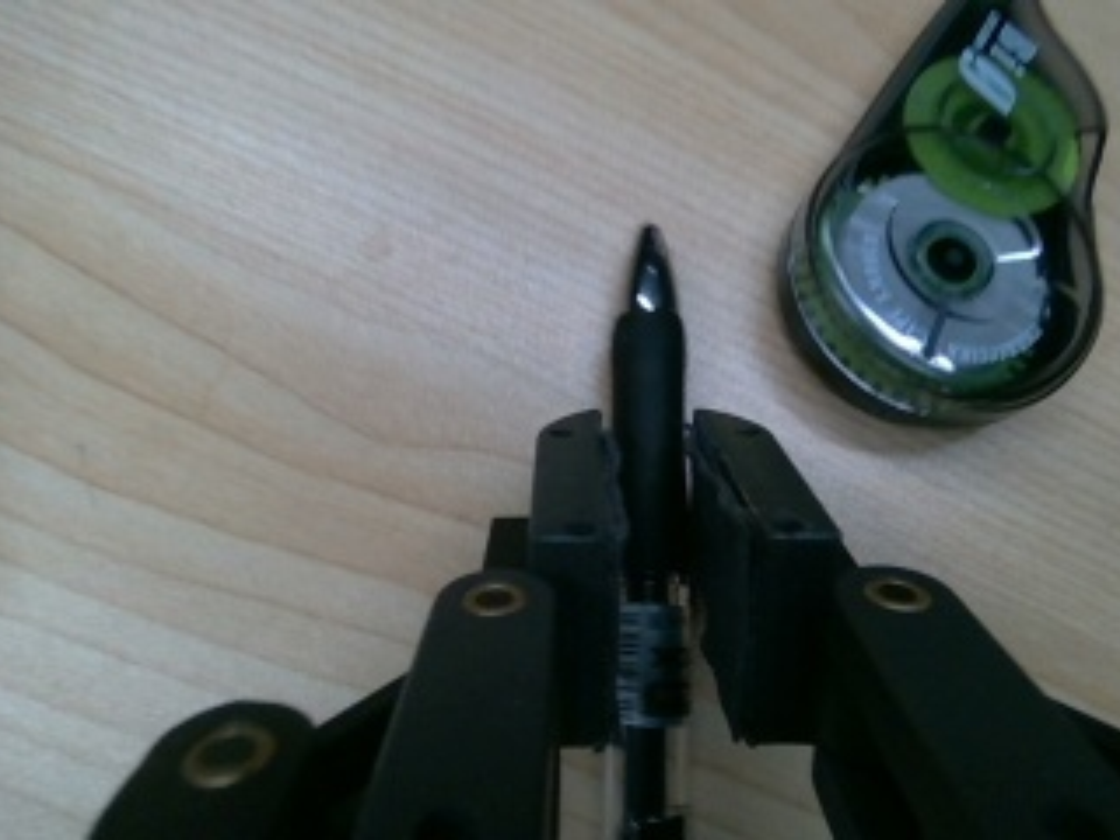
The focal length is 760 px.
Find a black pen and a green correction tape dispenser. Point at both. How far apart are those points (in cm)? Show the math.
Black pen: pixel (649, 348), depth ≈ 9.6 cm
Green correction tape dispenser: pixel (943, 264), depth ≈ 11.5 cm
Gap in the image plane ≈ 4.9 cm
Depth gap = 11.5 − 9.6 = 1.9 cm
Total distance = √(gap in the image plane² + depth gap²) = √(4.9² + 1.9²) = 5.3 cm
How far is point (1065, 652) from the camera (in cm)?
11.7
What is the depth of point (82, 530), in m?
0.105
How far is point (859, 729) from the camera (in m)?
0.066
